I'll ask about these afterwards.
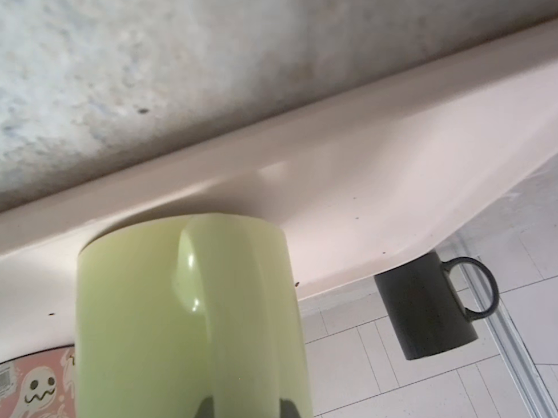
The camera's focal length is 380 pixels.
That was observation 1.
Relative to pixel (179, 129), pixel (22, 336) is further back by 11.4 cm.
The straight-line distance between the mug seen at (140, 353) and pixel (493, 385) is 84.9 cm.
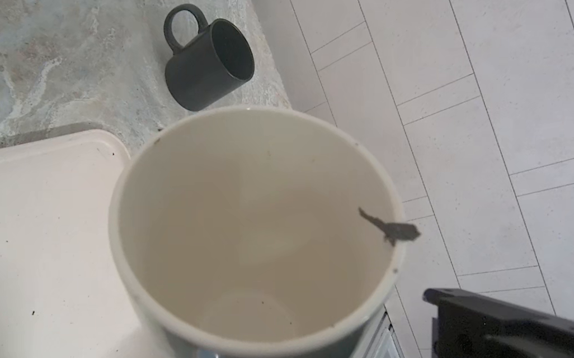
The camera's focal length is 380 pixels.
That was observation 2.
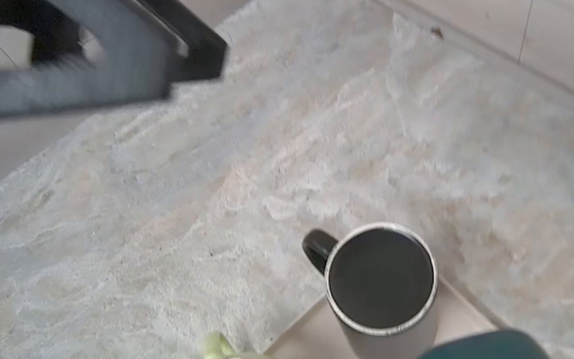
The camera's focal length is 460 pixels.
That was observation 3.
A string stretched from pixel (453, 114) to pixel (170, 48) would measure 44.4 cm.
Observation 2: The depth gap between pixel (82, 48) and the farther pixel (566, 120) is 24.3 cm.
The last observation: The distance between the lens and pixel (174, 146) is 57.8 cm.
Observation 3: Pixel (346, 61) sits 58.4 cm from the camera.
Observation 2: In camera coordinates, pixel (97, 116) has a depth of 40.5 cm.
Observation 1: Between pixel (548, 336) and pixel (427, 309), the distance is 38.1 cm.
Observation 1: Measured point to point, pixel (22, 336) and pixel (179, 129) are 18.6 cm apart.
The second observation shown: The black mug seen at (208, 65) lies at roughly 46.6 cm from the camera.
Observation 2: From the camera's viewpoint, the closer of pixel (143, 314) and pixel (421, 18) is pixel (143, 314).
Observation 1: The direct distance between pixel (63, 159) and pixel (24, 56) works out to 3.0 cm.
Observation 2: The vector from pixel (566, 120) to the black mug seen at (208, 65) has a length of 56.6 cm.
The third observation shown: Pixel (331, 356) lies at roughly 38.4 cm from the camera.
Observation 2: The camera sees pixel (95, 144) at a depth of 38.9 cm.
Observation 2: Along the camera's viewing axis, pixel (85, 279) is 34.4 cm out.
